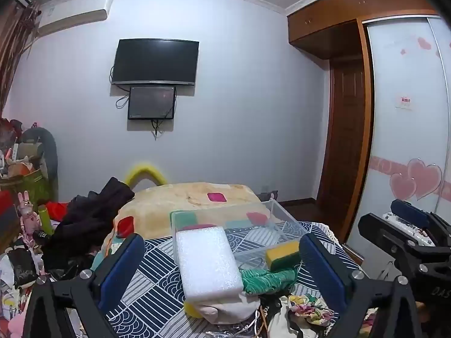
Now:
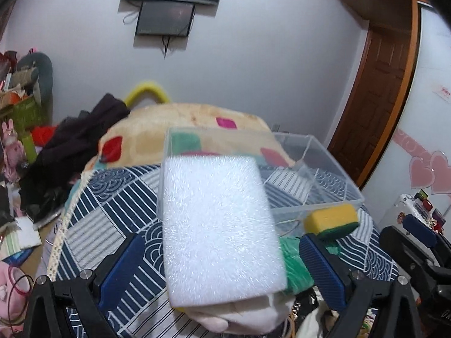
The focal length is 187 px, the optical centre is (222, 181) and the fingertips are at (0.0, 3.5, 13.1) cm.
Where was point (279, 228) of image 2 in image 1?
[248, 264]
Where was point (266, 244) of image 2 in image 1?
[230, 267]
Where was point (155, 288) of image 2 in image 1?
[176, 308]
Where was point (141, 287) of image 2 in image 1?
[167, 308]
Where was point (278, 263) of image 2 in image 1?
[237, 275]
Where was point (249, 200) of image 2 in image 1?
[220, 248]
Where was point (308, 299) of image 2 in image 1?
[275, 304]
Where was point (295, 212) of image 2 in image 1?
[256, 252]
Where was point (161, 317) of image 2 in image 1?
[181, 324]
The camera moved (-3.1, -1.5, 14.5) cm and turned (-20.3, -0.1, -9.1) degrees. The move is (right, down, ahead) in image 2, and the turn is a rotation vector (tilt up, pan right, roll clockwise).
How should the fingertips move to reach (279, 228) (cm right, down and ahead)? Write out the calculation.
Same point in image 1: (248, 264)
Lens distortion: small
Corrected for the turn = (248, 264) rotated by (20.3, 0.1, 9.1) degrees = (239, 196)
Shift in x = 239 - 279 = -40 px
Pixels from centre = 239 - 222 = 17 px
Depth = (focal length × move right - pixels from centre × move ahead) / shift = (187 × (-3.1) - 17 × 14.5) / (-40) = (-579.7 - 246.5) / (-40) = -826.2 / (-40) = 20.7 cm
Right of the camera ≈ 6.6 cm
Down from the camera ≈ 5.4 cm
From the fingertips = (right, down, depth) - fingertips = (6.6, 5.4, 20.7) - (0.0, 3.5, 13.1) = (6.6, 1.9, 7.6) cm
Between the fingers? no
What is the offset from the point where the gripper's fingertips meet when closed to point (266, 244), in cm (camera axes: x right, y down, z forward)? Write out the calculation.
Same point in image 1: (230, 267)
Lens distortion: too large to triangulate
Depth ≈ 12.0 cm
Right of the camera ≈ 3.0 cm
Down from the camera ≈ 4.3 cm
From the fingertips = (right, down, depth) - fingertips = (3.0, 4.3, 12.0) - (0.0, 3.5, 13.1) = (3.0, 0.8, -1.1) cm
Between the fingers? maybe
